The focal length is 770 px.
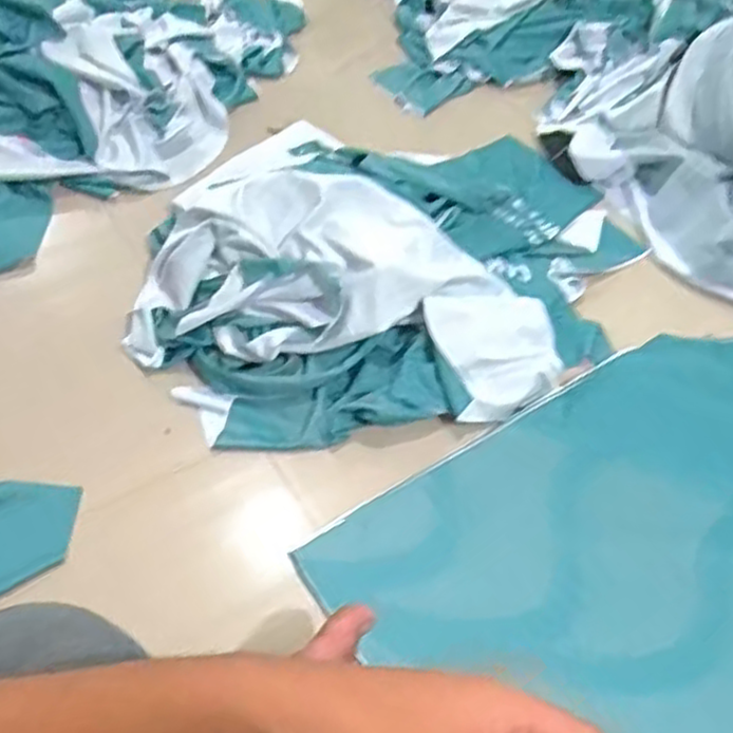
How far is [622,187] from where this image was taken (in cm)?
99.8

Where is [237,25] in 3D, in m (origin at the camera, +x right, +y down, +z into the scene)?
(-0.187, -0.493, 1.121)

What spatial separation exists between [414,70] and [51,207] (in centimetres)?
54.1

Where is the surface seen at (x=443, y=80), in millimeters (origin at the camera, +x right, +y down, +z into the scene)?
(110, -411, 1114)

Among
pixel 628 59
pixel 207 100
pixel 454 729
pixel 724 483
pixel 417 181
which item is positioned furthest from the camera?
pixel 628 59

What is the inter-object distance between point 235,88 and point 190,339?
45.3cm

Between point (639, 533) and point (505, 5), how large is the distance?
850 millimetres

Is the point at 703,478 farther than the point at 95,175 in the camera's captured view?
No

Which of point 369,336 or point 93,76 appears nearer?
point 369,336

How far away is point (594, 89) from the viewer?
1114 millimetres

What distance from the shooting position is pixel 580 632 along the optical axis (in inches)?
24.85

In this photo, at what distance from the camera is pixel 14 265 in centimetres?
82.9

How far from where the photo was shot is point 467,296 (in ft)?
2.57

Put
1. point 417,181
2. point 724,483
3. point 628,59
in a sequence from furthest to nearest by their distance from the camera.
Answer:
point 628,59
point 417,181
point 724,483

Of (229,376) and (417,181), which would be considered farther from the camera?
(417,181)

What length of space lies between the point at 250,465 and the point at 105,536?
13.7cm

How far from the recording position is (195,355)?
2.466 feet

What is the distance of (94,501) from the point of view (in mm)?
673

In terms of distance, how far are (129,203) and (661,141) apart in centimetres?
67.3

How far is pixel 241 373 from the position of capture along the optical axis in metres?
0.75

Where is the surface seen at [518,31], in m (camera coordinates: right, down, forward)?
(0.226, -0.499, 1.152)

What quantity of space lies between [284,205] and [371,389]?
0.21 metres

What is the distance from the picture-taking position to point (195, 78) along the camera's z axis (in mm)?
996
